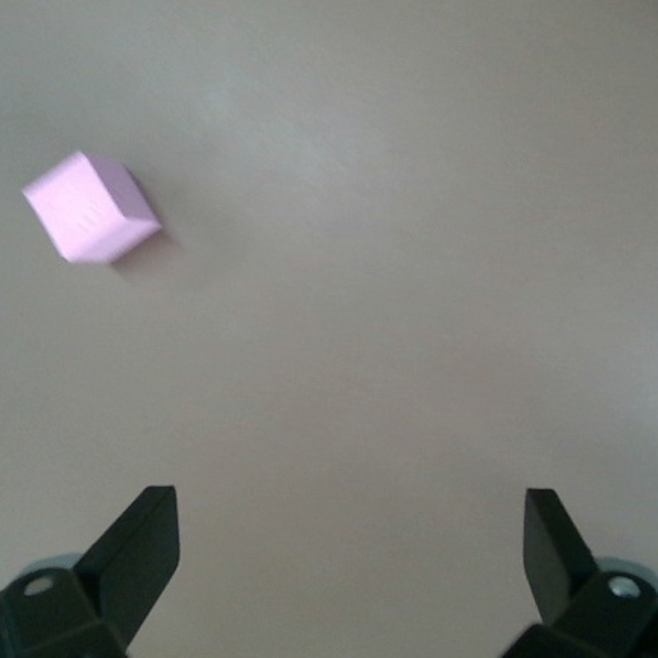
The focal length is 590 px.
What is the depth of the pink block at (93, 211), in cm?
47.4
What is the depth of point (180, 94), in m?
0.509
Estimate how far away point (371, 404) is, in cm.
50.6
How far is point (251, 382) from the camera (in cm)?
51.5
